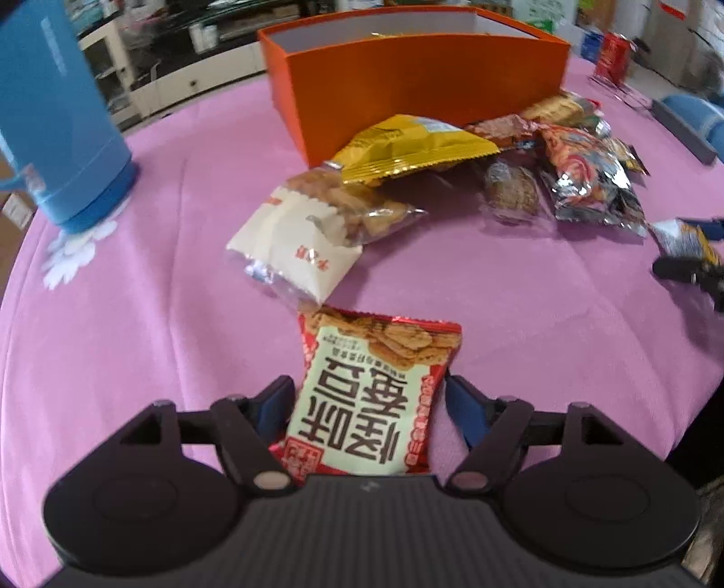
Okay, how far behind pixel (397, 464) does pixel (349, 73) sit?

7.5cm.

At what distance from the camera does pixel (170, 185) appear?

27.8cm.

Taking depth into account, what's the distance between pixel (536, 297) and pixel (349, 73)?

20.2cm.

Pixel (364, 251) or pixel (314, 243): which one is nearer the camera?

Pixel (314, 243).

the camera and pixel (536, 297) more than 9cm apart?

Yes.

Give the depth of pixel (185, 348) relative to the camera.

18.4cm.

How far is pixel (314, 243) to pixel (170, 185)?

21.7cm.

